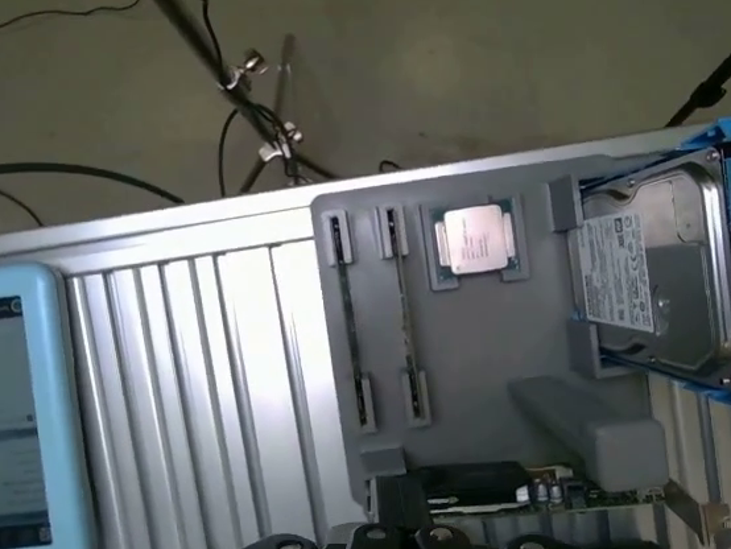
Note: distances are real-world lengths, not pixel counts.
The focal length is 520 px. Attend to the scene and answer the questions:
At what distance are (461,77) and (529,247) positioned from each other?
3.212 ft

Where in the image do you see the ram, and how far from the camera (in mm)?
[351,323], 350 mm

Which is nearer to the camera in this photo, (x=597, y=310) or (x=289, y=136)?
(x=597, y=310)

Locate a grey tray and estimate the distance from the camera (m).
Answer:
[487, 370], 0.354 m

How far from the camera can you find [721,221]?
0.684 feet

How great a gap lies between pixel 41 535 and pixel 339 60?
1125 mm

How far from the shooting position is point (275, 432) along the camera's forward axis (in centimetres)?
36.1

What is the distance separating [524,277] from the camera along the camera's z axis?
0.344 m

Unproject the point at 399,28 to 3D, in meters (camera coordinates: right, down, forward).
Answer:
(0.077, -0.569, 1.222)

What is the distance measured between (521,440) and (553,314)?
0.089m

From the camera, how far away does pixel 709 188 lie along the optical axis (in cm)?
21.0

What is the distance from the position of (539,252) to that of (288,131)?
57.1 cm

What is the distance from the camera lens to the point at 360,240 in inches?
13.90

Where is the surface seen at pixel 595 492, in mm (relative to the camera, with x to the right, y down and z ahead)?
(127, 121, 284)

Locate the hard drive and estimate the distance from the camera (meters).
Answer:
[652, 277], 0.254 meters

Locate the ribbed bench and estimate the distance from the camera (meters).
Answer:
(197,370), 0.360 meters

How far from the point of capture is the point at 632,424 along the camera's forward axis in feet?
0.720

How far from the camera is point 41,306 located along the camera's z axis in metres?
0.325

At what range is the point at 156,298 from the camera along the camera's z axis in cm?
36.0

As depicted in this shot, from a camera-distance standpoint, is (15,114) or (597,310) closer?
(597,310)

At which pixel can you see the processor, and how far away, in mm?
(473, 236), 341 mm

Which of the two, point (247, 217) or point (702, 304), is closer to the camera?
point (702, 304)
